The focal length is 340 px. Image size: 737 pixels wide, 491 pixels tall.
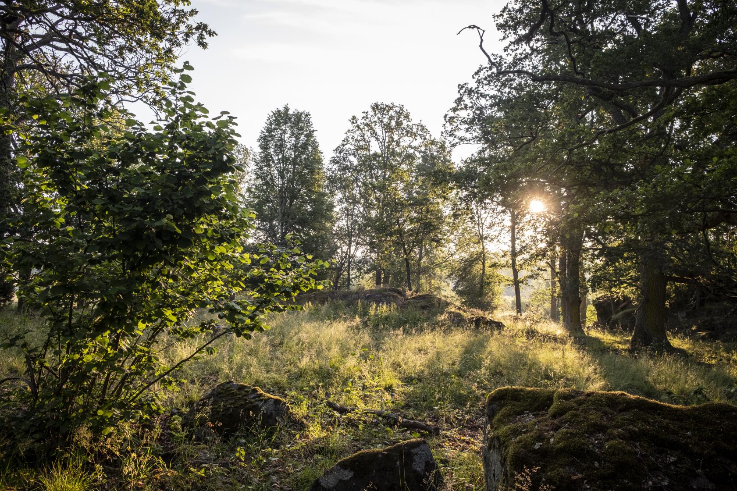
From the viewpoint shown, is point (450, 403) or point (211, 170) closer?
point (211, 170)

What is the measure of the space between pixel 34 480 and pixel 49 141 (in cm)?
307

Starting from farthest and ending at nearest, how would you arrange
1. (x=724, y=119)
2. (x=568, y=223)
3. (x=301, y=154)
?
1. (x=301, y=154)
2. (x=568, y=223)
3. (x=724, y=119)

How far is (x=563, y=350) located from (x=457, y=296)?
71.7ft

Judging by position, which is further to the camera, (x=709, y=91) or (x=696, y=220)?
(x=696, y=220)

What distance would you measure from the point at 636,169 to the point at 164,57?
13.7m

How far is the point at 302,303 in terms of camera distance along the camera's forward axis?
18156 mm

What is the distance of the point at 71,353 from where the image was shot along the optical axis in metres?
3.39

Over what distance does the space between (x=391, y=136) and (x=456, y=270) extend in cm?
1294

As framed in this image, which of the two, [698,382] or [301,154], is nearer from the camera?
[698,382]

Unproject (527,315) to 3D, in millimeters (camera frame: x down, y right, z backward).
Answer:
(3731, 8469, -18234)

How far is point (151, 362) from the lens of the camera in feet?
13.0

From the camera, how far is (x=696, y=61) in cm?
905

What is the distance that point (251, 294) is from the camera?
4168 mm

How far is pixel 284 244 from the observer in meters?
28.5

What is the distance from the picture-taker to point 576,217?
10.1 metres

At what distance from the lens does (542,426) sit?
2.90 m

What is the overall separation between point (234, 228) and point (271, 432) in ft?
10.0

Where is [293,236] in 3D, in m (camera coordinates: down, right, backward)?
(-0.14, -1.18, -5.38)

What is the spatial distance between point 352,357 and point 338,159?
22322mm

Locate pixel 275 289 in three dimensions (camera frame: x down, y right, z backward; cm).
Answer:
(51, -107, -393)

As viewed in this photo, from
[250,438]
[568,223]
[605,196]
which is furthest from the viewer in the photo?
[568,223]

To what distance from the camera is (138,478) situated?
345 cm
